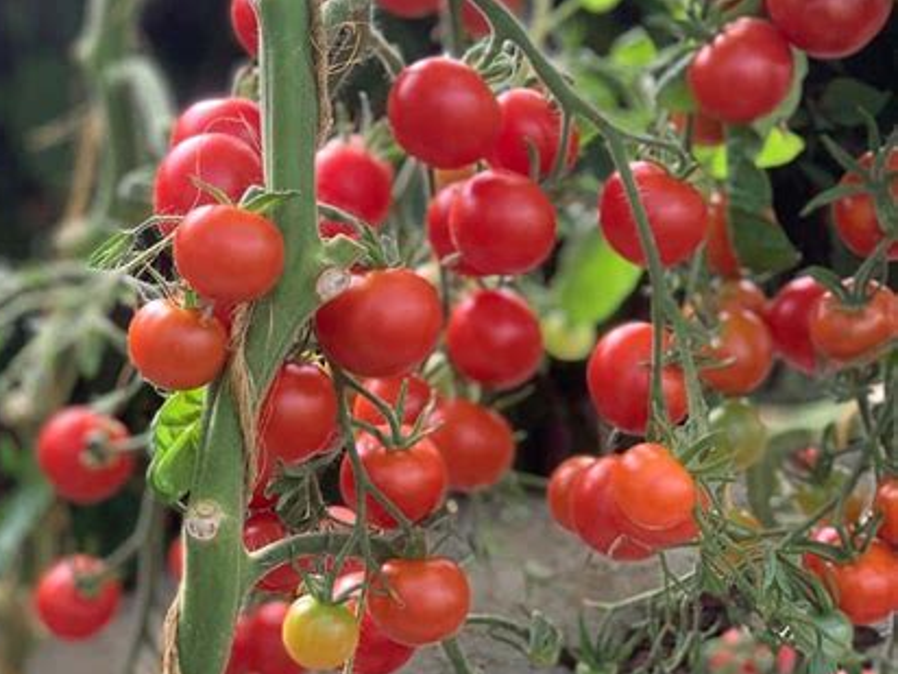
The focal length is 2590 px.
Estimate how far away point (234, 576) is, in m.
0.615
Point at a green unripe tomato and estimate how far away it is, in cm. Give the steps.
Location: (737, 432)
Edges: (724, 404), (753, 463)
Span in the image = sqrt((753 - 724)^2 + (463 - 404)^2) = 66 px
Actual span: about 1.9 cm
Distance from the camera = focal length * actual span / span in the image = 2590 * 1.9 / 66 = 74.6 cm
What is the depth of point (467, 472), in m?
0.757
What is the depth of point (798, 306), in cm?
75.2
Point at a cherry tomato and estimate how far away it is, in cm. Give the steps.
Location: (380, 323)
Edges: (321, 345), (441, 304)
Span in the image = sqrt((441 - 321)^2 + (345 - 304)^2) = 127 px
Actual span: about 3.1 cm
Distance from the camera = focal length * actual span / span in the image = 2590 * 3.1 / 127 = 63.2 cm
